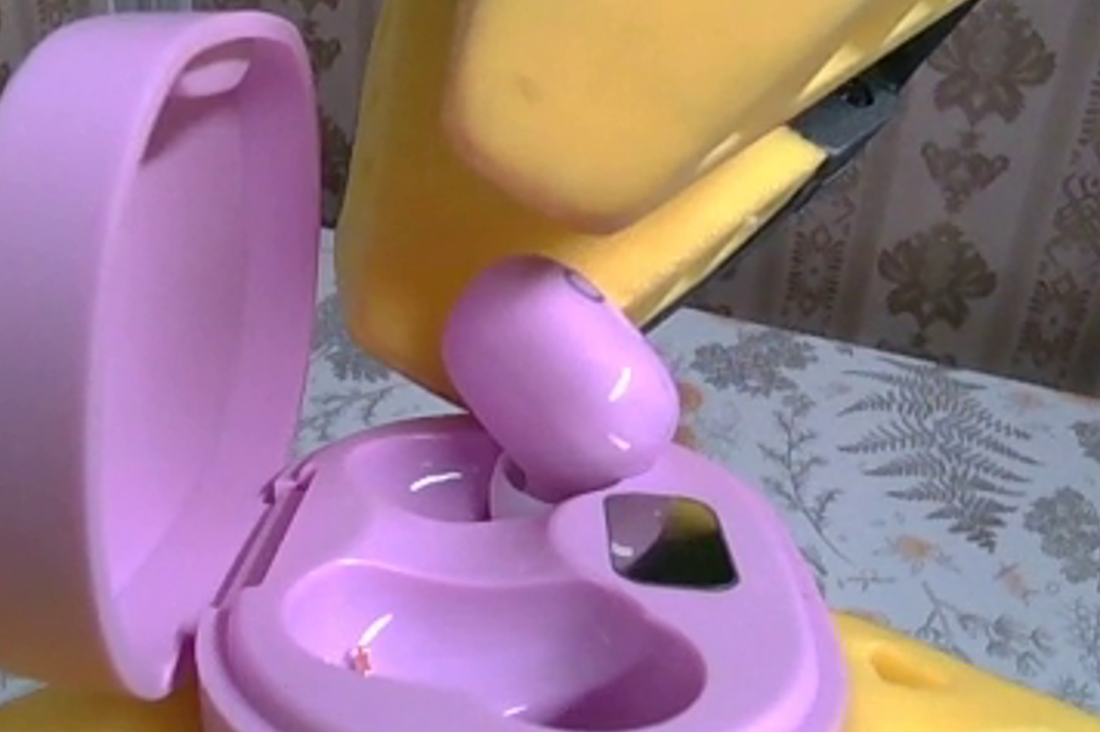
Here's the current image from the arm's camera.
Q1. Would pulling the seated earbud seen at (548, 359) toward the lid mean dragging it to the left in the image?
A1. yes

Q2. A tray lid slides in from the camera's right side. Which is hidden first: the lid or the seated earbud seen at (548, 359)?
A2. the seated earbud

